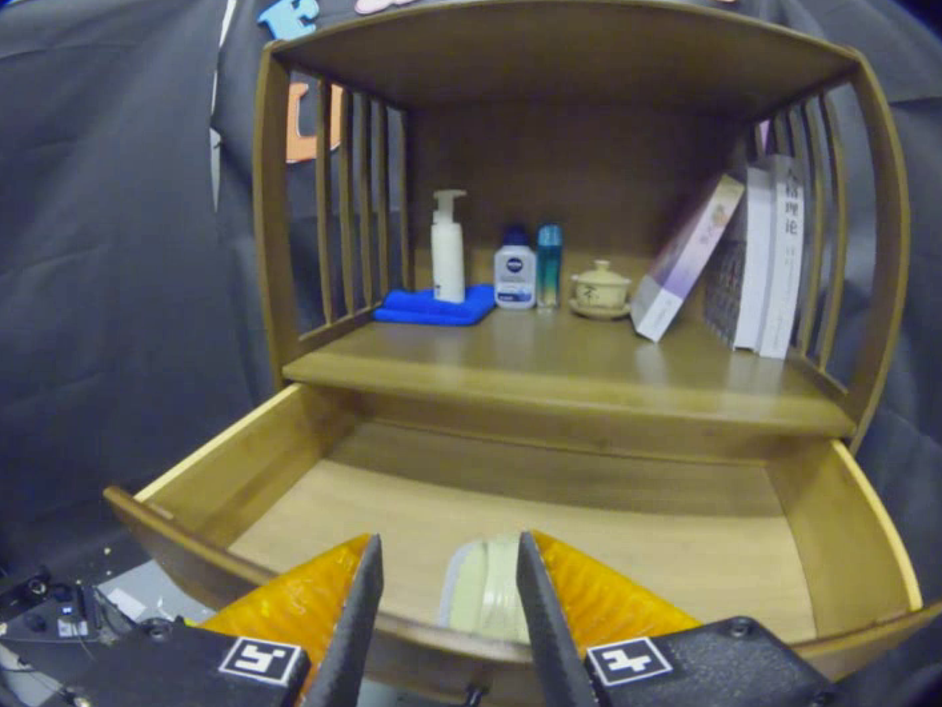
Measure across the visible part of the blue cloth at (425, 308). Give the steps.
Physical size ≈ 16.3 cm
Endpoints: (373, 312), (493, 303)
Size in pixels = √((493 - 373)² + (312 - 303)²) = 120 px
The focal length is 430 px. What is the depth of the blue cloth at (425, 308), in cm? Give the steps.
Depth = focal length · physical size / size in pixels = 430 · 16.3 / 120 = 58.4 cm
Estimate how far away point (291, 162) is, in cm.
95.4
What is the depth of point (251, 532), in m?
0.321
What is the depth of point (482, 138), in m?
0.567
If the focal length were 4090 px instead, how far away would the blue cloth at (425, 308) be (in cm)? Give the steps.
Depth = focal length · physical size / size in pixels = 4090 · 16.3 / 120 = 555.6 cm
